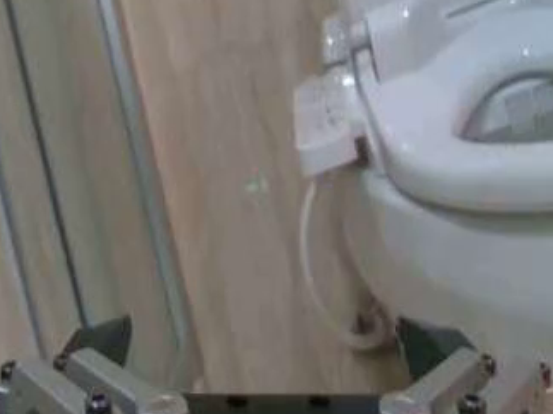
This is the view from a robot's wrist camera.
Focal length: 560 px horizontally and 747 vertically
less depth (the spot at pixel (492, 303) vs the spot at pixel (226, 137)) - The spot at pixel (492, 303).
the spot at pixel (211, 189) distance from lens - 42.7 inches.
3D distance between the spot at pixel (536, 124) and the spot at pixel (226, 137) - 21.8 inches.
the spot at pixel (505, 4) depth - 29.2 inches.
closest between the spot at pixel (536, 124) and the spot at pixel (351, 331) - The spot at pixel (536, 124).
